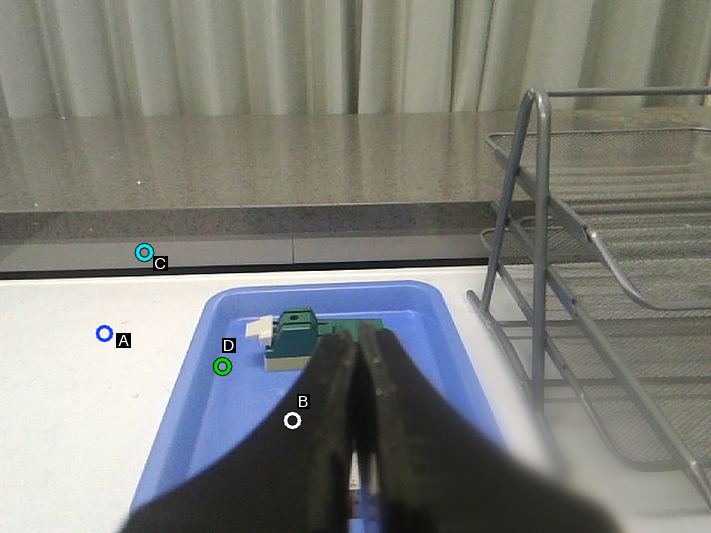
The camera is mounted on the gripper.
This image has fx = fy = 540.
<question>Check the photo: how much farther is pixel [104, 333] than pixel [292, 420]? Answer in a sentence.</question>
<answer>The depth of pixel [104, 333] minus the depth of pixel [292, 420] comes out to 0.516 meters.</answer>
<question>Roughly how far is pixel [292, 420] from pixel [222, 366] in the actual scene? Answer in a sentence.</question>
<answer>A straight line from pixel [292, 420] to pixel [222, 366] would be 0.479 meters long.</answer>
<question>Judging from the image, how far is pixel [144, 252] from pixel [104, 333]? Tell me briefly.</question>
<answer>The distance separating pixel [144, 252] and pixel [104, 333] is roughly 0.145 meters.</answer>
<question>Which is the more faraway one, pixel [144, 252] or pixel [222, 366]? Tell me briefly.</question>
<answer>For pixel [144, 252] versus pixel [222, 366], the deeper object is pixel [144, 252].</answer>
